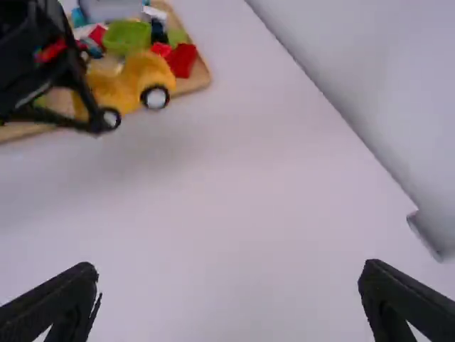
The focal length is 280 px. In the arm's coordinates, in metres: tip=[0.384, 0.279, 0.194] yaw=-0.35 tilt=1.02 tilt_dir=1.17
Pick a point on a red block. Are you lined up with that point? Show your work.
Red block: pixel (183, 60)
Where the gripper would land if lowered vertically: (214, 326)
Error right in the image: about -0.062 m
Error up in the image: about 0.388 m
Image right, in the arm's axes = (cos(yaw), sin(yaw)) = (cos(-0.35), sin(-0.35)) = (0.939, -0.343)
Image up, in the arm's axes = (-sin(yaw), cos(yaw)) = (0.343, 0.939)
Move = error right * image right + error up * image up = -0.062 * (0.939, -0.343) + 0.388 * (0.343, 0.939) = (0.075, 0.386) m
Goal = tip + move = (0.384, 0.279) + (0.075, 0.386) = (0.459, 0.665) m
Length of the move = sqrt(0.075^2 + 0.386^2) = 0.393 m
Lined up (within 0.02 m)? 0.393 >= 0.02, so no
